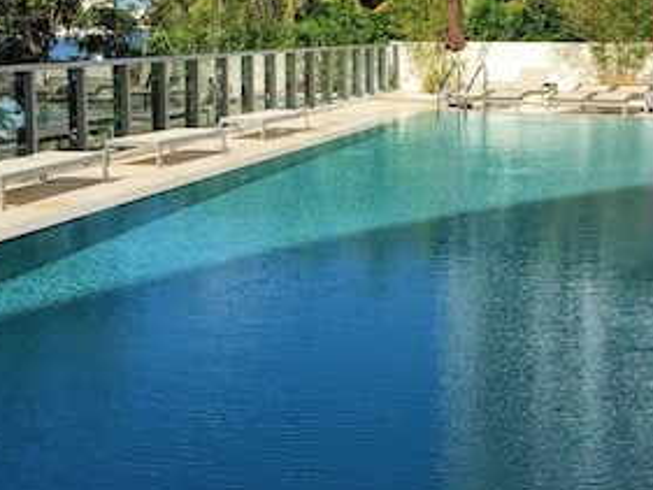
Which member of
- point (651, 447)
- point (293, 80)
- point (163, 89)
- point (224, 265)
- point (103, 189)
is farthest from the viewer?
point (293, 80)

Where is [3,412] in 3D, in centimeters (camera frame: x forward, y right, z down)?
(602, -153, 79)

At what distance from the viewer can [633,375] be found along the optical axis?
6.32m

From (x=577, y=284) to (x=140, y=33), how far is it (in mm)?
15044

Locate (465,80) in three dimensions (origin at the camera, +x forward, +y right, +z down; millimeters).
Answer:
(26894, 3080, -3645)

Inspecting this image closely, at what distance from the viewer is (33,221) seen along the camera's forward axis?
34.4 ft

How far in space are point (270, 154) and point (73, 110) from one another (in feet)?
9.35

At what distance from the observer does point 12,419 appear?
591 centimetres

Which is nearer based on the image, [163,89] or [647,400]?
[647,400]

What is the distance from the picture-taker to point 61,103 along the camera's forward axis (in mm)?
13729

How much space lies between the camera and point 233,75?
18006 millimetres

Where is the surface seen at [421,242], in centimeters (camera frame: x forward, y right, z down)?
(1013, 79, -2)

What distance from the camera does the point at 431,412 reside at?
5.81m

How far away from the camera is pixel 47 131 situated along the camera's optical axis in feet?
44.1

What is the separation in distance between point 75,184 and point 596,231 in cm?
546

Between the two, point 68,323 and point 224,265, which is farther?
point 224,265

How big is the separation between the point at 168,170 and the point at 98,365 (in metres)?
7.43

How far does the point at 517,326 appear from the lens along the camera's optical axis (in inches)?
290

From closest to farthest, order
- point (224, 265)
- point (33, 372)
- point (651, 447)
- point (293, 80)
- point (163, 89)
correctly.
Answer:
point (651, 447), point (33, 372), point (224, 265), point (163, 89), point (293, 80)

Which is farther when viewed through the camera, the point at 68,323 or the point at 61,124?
the point at 61,124

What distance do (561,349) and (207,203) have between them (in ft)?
20.3

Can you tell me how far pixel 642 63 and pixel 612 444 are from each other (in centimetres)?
2068

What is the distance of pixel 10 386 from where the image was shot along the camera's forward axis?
21.1 ft
